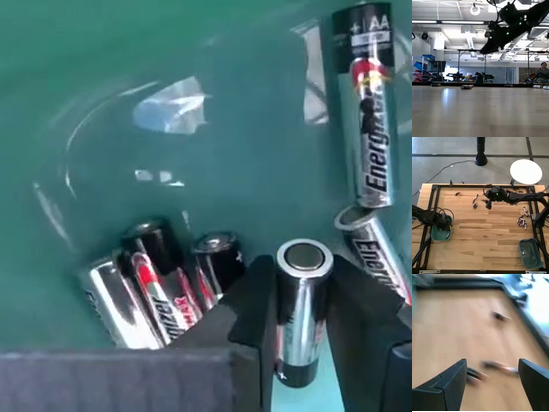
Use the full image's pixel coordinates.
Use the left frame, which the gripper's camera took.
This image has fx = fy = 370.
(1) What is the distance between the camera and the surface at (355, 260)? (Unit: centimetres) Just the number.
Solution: 10
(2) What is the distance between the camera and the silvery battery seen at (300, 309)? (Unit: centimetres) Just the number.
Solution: 9
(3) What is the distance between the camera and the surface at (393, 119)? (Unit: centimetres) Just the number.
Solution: 8
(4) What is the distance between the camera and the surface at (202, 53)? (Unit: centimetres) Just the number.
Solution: 10
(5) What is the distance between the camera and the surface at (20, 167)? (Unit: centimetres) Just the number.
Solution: 11
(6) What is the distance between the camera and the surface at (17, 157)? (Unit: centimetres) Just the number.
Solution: 11
